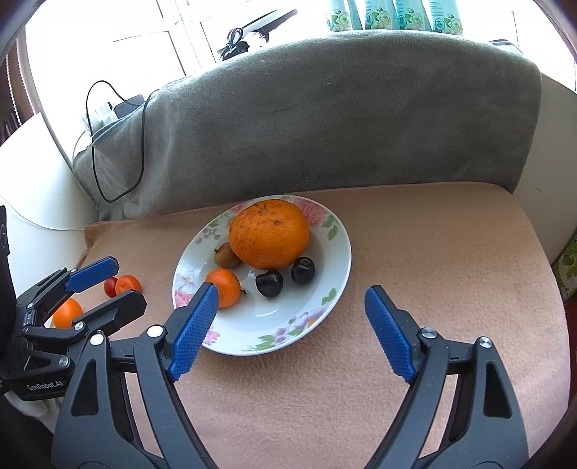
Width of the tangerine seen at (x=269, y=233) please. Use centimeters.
approximately 7.0 cm
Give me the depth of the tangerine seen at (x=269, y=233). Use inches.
approximately 7.1 in
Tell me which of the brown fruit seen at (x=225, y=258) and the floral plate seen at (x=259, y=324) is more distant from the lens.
the brown fruit
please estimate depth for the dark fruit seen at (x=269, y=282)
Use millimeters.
approximately 187 mm
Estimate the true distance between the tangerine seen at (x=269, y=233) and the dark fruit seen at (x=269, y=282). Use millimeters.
approximately 43 mm
